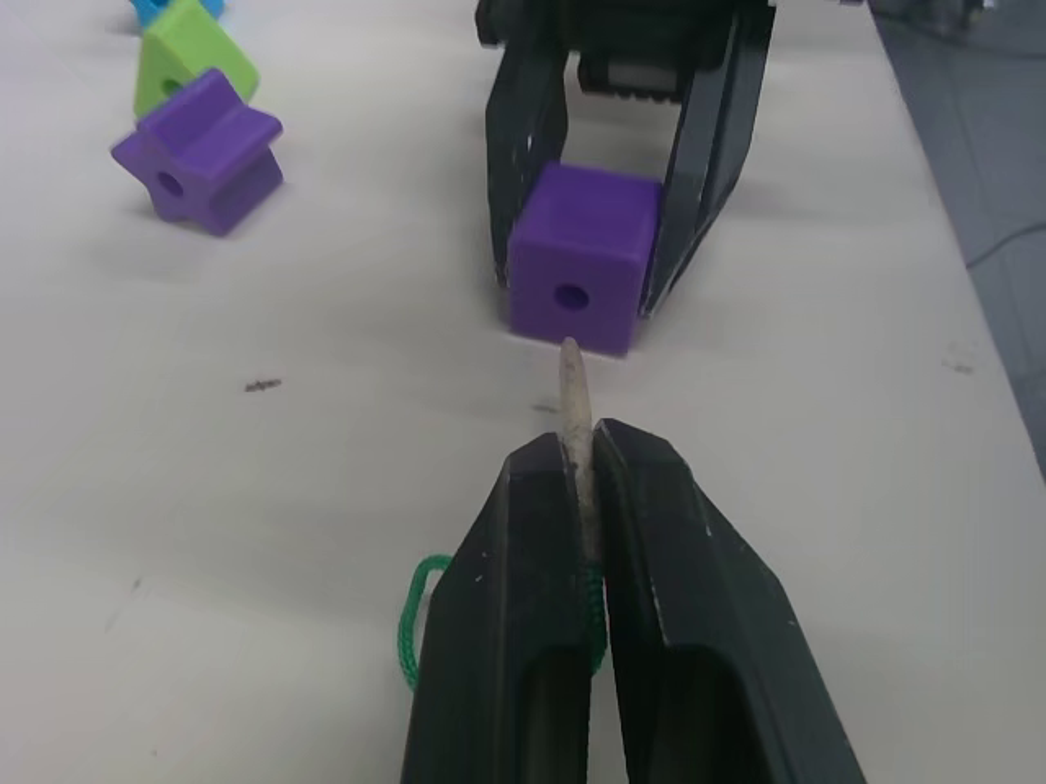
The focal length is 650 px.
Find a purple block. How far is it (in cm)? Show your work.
Pixel: (198, 151)
Endpoints: (154, 204), (255, 110)
Size in pixels = sqrt((255 - 154)^2 + (204 - 110)^2) = 138 px
Physical size: about 3.6 cm
Depth = focal length * physical size / size in pixels = 650 * 3.6 / 138 = 17.0 cm
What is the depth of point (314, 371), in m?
0.14
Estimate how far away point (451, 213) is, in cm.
17.7
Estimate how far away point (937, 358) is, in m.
0.15
